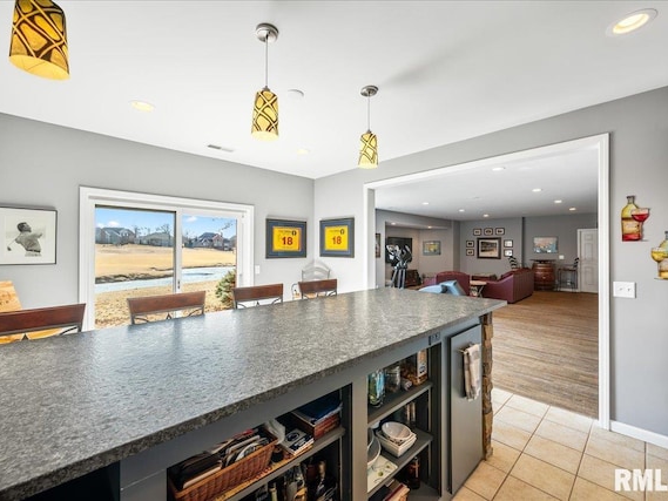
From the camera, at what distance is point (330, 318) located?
1.60 metres

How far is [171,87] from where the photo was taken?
2.12 meters

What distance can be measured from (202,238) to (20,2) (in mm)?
3050

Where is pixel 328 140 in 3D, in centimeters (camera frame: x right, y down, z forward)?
(-7, -117, 311)

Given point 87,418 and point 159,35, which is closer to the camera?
point 87,418

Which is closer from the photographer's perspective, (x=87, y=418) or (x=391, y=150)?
(x=87, y=418)

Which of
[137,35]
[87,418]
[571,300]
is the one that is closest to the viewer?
[87,418]

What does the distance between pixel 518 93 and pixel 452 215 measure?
24.7ft

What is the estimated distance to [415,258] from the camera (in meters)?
11.6

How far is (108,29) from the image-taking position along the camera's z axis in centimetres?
157

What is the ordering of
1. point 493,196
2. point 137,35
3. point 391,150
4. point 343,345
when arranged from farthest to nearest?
point 493,196 > point 391,150 > point 137,35 > point 343,345

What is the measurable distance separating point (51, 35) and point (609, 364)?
11.8 feet

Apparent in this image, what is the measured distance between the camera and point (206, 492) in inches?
31.9

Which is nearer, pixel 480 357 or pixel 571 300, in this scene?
pixel 480 357

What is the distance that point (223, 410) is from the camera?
2.29 ft

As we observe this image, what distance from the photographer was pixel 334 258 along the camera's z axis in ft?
14.6

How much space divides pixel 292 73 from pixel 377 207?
19.5 feet

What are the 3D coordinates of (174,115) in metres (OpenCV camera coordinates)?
(-1.39, -1.18, 2.56)

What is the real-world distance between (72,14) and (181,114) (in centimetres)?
109

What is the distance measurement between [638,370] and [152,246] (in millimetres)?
4549

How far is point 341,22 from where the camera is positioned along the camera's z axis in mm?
1525

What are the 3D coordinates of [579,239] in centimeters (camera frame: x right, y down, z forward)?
(743, -32, 891)

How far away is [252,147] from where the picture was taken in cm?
336
